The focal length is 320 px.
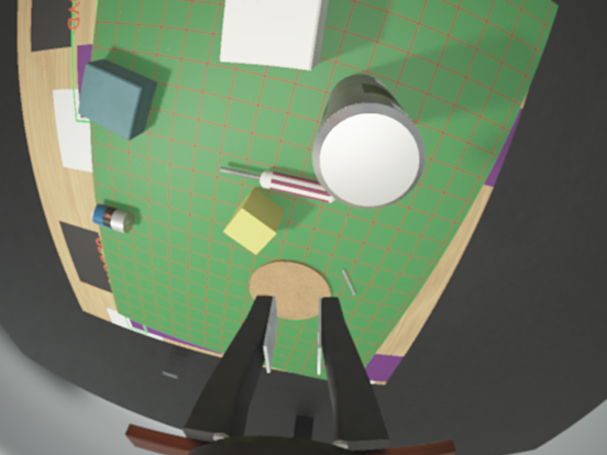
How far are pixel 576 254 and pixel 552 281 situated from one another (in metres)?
0.226

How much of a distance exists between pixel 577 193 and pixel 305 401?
251.0 cm

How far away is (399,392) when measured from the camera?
2238 mm

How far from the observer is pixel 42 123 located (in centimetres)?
29.3

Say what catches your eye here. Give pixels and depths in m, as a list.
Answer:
- screwdriver (286,184): 0.281 m
- cube (274,19): 0.167 m
- can (366,145): 0.134 m
- battery (112,218): 0.325 m
- coaster (290,287): 0.369 m
- block (255,221): 0.277 m

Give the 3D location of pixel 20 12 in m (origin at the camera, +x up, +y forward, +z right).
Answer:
(0.253, 0.211, -0.352)

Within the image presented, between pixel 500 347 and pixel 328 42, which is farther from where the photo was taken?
pixel 500 347

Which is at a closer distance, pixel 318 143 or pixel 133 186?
pixel 318 143

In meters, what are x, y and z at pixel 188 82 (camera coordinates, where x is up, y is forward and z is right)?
(0.129, 0.254, -0.105)

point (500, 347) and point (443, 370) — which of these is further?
point (443, 370)

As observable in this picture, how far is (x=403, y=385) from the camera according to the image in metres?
2.163

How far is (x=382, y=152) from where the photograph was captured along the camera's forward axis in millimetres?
134

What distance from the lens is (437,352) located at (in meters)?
1.890

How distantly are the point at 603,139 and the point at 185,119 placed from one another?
5.591 ft

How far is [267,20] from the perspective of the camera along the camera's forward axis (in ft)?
0.550

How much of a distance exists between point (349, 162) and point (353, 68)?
0.138 meters

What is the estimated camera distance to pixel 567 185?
1.140m

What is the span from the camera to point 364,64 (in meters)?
0.229
